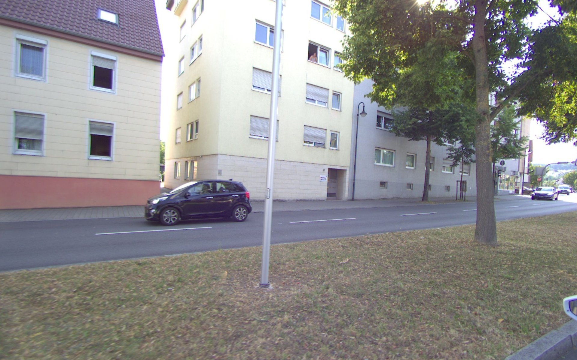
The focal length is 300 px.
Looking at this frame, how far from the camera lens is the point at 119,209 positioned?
1211 cm

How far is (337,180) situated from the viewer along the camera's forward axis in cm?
2223

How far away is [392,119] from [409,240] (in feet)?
52.7

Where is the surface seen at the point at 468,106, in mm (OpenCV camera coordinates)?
(3798, -1550, 6299)

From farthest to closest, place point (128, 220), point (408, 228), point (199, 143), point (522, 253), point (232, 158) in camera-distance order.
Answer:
point (199, 143), point (232, 158), point (128, 220), point (408, 228), point (522, 253)

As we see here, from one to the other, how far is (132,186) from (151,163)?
131 centimetres

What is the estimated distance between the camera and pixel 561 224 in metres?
10.4

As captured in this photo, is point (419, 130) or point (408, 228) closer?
point (408, 228)

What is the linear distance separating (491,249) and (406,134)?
59.6 ft

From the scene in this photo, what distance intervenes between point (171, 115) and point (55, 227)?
18.1 metres

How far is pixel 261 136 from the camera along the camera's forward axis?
690 inches

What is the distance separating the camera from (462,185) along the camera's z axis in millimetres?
27371

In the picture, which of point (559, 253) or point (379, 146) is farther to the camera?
point (379, 146)

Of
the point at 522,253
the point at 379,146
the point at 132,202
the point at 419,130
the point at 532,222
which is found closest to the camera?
the point at 522,253

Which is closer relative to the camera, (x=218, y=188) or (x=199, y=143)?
(x=218, y=188)

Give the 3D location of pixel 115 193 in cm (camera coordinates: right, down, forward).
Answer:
(-787, 49, 1329)

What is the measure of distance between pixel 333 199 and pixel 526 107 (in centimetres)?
1259

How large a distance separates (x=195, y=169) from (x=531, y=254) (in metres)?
17.1

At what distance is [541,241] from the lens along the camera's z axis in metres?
7.22

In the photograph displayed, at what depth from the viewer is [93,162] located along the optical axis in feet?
42.1

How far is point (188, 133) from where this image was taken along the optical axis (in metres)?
20.5

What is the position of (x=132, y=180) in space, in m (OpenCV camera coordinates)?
(-7.27, -0.06, 13.65)

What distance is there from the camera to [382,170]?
23906mm
